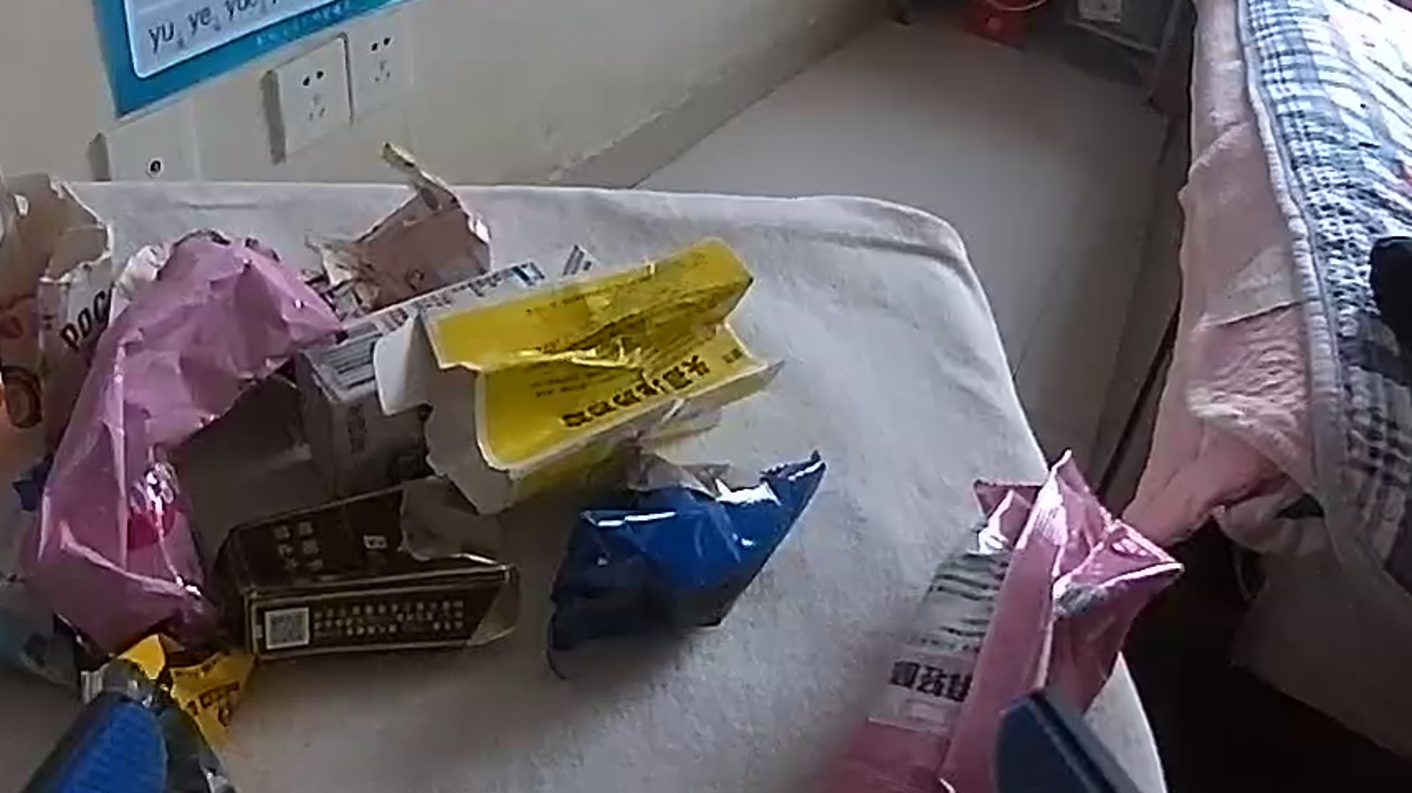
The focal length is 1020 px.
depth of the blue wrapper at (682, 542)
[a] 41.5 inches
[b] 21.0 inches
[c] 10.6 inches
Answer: c
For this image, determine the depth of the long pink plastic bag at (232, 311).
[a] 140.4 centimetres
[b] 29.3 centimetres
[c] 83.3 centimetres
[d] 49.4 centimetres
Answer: b
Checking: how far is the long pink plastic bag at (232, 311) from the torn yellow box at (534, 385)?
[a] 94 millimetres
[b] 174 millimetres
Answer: a
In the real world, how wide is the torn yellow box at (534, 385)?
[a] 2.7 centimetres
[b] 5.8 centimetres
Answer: b
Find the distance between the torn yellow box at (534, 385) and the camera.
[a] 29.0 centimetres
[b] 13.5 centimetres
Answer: a
